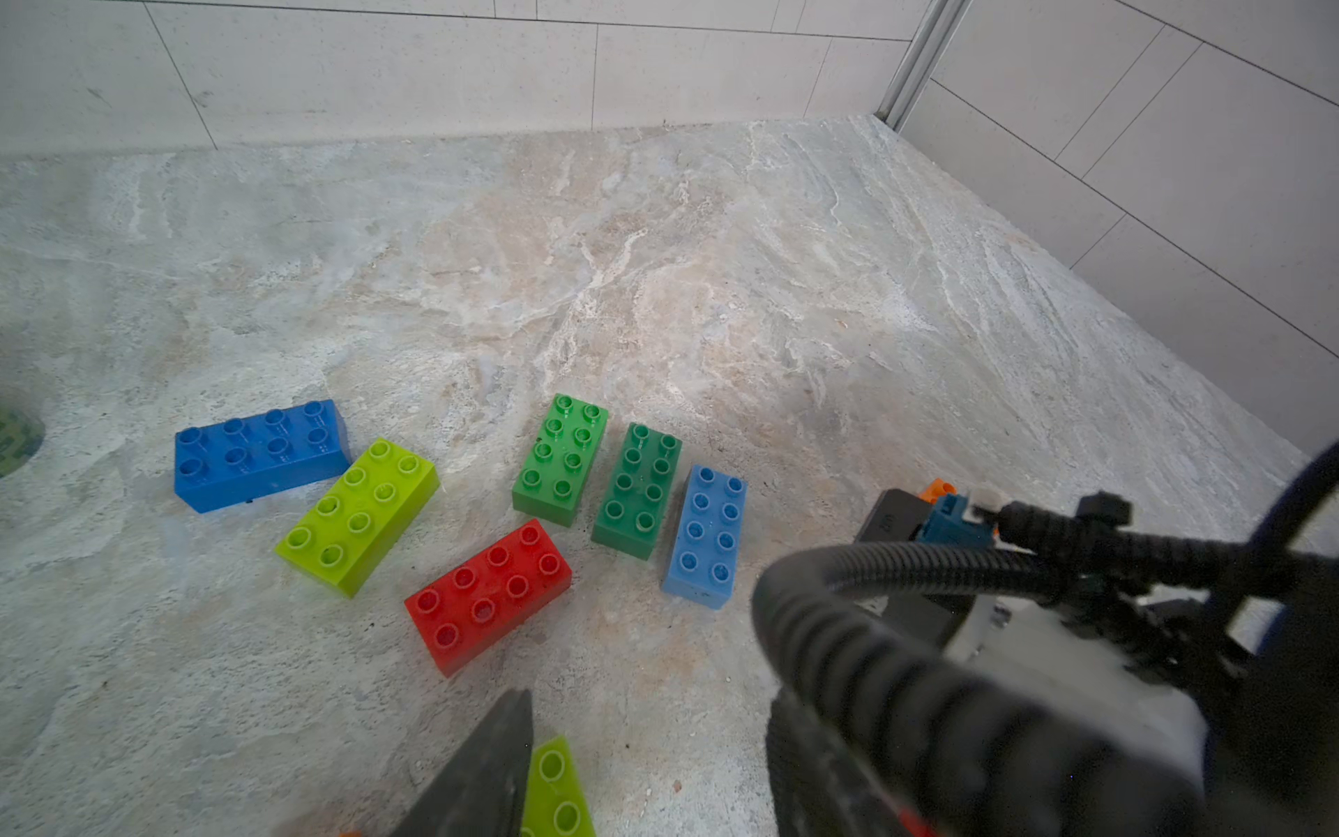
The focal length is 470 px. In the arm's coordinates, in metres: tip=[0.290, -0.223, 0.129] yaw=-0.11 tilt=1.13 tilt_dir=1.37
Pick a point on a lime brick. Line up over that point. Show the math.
Lime brick: at (556, 791)
Going straight down, the gripper lands at: (597, 759)
Error right in the image ≈ -0.016 m
Error up in the image ≈ -0.011 m
Image right, in the arm's axes = (cos(yaw), sin(yaw)) = (cos(-0.11), sin(-0.11)) = (0.994, -0.110)
Image up, in the arm's axes = (-sin(yaw), cos(yaw)) = (0.110, 0.994)
Move = error right · image right + error up · image up = -0.016 · (0.994, -0.110) + (-0.011) · (0.110, 0.994) = (-0.017, -0.009) m
New position = tip + move = (0.290, -0.223) + (-0.017, -0.009) = (0.273, -0.232) m
Distance to move = √((-0.017)² + (-0.009)²) = 0.019 m
Lined up before moving (within 0.02 m)? 0.019 < 0.02, so yes
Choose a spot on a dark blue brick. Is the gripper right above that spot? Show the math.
Dark blue brick: at (256, 453)
Going straight down, the gripper lands at: (597, 759)
Error right in the image ≈ -0.163 m
Error up in the image ≈ 0.105 m
Image right, in the arm's axes = (cos(yaw), sin(yaw)) = (cos(-0.11), sin(-0.11)) = (0.994, -0.110)
Image up, in the arm's axes = (-sin(yaw), cos(yaw)) = (0.110, 0.994)
Move = error right · image right + error up · image up = -0.163 · (0.994, -0.110) + 0.105 · (0.110, 0.994) = (-0.150, 0.122) m
New position = tip + move = (0.290, -0.223) + (-0.150, 0.122) = (0.140, -0.101) m
Distance to move = √((-0.150)² + 0.122²) = 0.193 m
Lined up (within 0.02 m)? 0.193 ≥ 0.02, so no
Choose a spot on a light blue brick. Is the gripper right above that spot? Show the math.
Light blue brick: at (705, 536)
Going straight down, the gripper lands at: (597, 759)
Error right in the image ≈ 0.045 m
Error up in the image ≈ 0.085 m
Image right, in the arm's axes = (cos(yaw), sin(yaw)) = (cos(-0.11), sin(-0.11)) = (0.994, -0.110)
Image up, in the arm's axes = (-sin(yaw), cos(yaw)) = (0.110, 0.994)
Move = error right · image right + error up · image up = 0.045 · (0.994, -0.110) + 0.085 · (0.110, 0.994) = (0.054, 0.080) m
New position = tip + move = (0.290, -0.223) + (0.054, 0.080) = (0.344, -0.143) m
Distance to move = √(0.054² + 0.080²) = 0.097 m
Lined up (within 0.02 m)? 0.097 ≥ 0.02, so no
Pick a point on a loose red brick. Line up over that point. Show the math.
Loose red brick: at (486, 594)
Going straight down, the gripper lands at: (597, 759)
Error right in the image ≈ -0.052 m
Error up in the image ≈ 0.053 m
Image right, in the arm's axes = (cos(yaw), sin(yaw)) = (cos(-0.11), sin(-0.11)) = (0.994, -0.110)
Image up, in the arm's axes = (-sin(yaw), cos(yaw)) = (0.110, 0.994)
Move = error right · image right + error up · image up = -0.052 · (0.994, -0.110) + 0.053 · (0.110, 0.994) = (-0.046, 0.058) m
New position = tip + move = (0.290, -0.223) + (-0.046, 0.058) = (0.244, -0.165) m
Distance to move = √((-0.046)² + 0.058²) = 0.074 m
Lined up before moving (within 0.02 m)? 0.074 ≥ 0.02, so no
